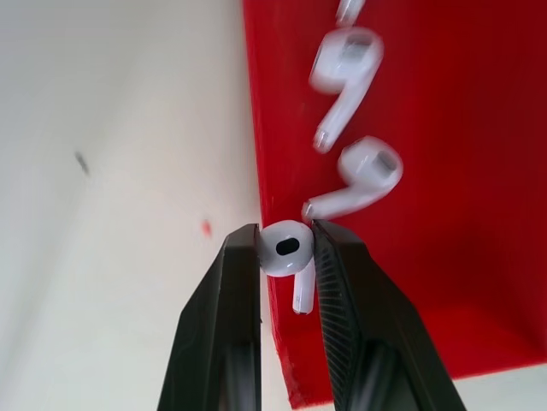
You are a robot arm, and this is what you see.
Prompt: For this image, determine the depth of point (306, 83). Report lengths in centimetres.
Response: About 12.9 cm

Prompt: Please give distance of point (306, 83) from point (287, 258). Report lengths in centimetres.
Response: About 7.0 cm

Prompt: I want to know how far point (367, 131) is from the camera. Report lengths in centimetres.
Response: About 13.2 cm

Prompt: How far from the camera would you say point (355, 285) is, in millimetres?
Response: About 67 mm

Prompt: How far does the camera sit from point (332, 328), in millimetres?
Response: About 77 mm

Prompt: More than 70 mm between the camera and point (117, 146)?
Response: Yes

